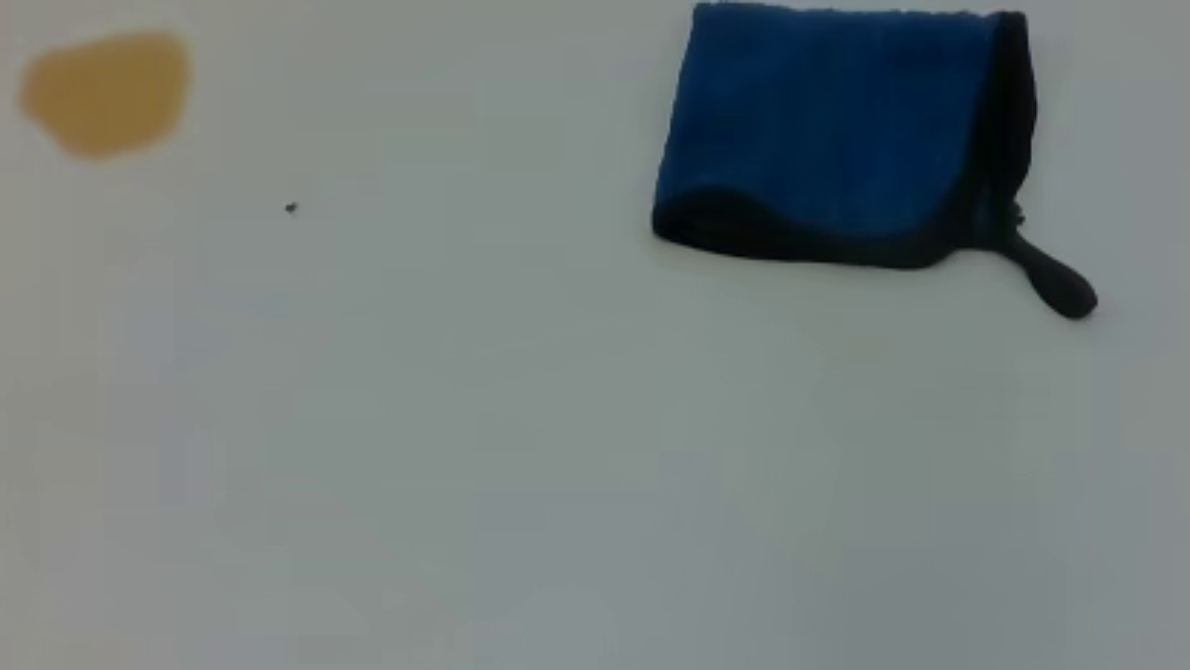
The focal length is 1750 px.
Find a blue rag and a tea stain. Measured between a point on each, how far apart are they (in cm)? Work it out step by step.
Blue rag: pixel (847, 137), depth ≈ 60.6 cm
Tea stain: pixel (105, 90), depth ≈ 62.4 cm
Gap in the image plane ≈ 26.1 cm
Depth gap = 62.4 − 60.6 = 1.8 cm
Distance = √(gap in the image plane² + depth gap²) = √(26.1² + 1.8²) = 26.2 cm
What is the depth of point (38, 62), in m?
0.632
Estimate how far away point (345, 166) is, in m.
0.608
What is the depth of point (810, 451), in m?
0.548
